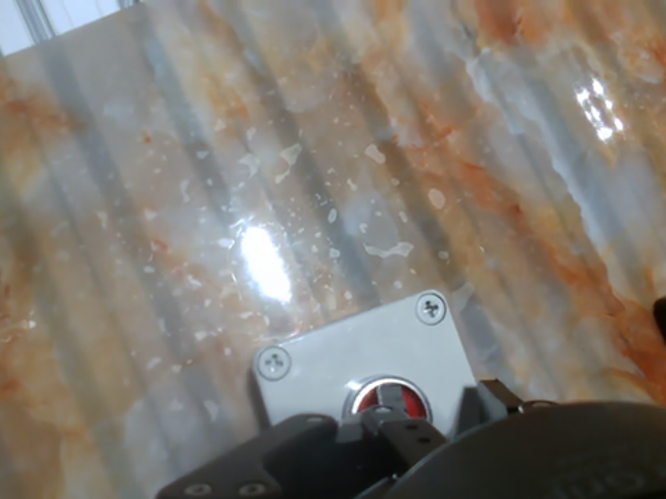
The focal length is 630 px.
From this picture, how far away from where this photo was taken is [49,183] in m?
0.30

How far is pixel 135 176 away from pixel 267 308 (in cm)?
9.0

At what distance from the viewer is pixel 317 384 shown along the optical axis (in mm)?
216

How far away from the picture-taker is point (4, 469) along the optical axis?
27.5 cm

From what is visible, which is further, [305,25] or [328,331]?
[305,25]

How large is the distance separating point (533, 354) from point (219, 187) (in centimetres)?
17.8

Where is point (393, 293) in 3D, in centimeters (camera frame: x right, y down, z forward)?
(3.0, 2.2, 31.3)

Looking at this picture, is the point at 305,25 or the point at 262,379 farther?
the point at 305,25

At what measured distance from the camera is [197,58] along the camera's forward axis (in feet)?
1.05

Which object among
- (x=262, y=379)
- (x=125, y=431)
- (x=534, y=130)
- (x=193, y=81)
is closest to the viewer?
(x=262, y=379)

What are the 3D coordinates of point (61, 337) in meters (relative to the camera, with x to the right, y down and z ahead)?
(-0.124, 0.040, 0.288)

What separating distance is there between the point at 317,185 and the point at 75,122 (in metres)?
0.12

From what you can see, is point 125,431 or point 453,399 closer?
point 453,399

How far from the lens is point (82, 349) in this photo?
288 mm

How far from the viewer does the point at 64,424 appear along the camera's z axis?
0.28 metres

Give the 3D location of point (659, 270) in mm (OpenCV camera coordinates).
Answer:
(174, 11, 336)

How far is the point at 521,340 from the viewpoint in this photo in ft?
1.04

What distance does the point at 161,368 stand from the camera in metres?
0.29

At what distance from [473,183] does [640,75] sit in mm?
120

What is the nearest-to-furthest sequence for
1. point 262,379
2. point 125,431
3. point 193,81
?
point 262,379, point 125,431, point 193,81

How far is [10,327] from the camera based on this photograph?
285mm

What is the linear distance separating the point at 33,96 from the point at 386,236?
18.4cm

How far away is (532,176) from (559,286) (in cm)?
6.0
